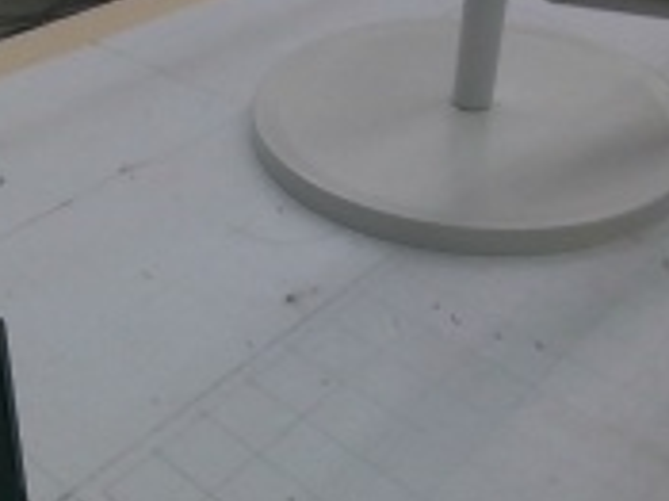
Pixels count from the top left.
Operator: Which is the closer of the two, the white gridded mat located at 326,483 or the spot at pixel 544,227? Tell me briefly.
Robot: The white gridded mat located at 326,483, I think.
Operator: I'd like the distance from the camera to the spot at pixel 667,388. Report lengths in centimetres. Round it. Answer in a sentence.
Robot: The spot at pixel 667,388 sits about 27 cm away.
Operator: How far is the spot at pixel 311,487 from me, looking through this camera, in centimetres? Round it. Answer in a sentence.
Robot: I'd say 24 cm.
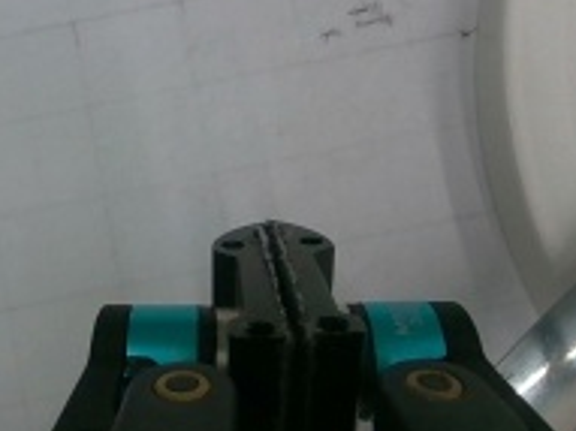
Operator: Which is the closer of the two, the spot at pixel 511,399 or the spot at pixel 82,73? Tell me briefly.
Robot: The spot at pixel 511,399, I think.
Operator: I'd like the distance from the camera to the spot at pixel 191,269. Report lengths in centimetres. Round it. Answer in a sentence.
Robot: The spot at pixel 191,269 sits about 13 cm away.
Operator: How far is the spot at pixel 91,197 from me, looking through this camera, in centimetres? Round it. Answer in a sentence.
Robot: I'd say 13 cm.
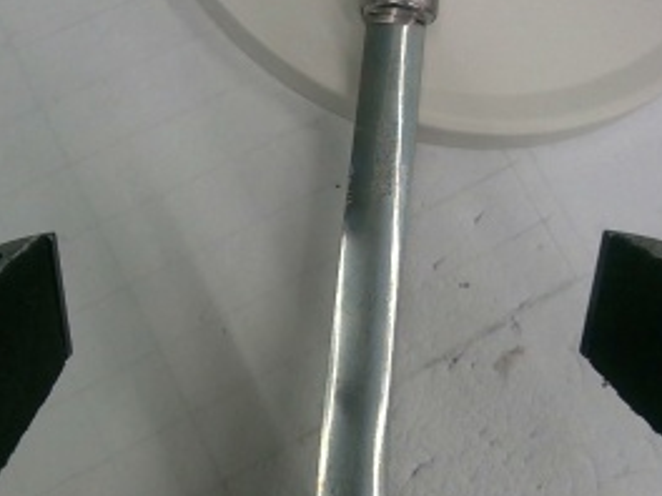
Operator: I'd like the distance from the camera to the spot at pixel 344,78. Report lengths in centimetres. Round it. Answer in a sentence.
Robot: The spot at pixel 344,78 sits about 15 cm away.
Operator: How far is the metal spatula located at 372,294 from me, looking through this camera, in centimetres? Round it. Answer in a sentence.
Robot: I'd say 15 cm.
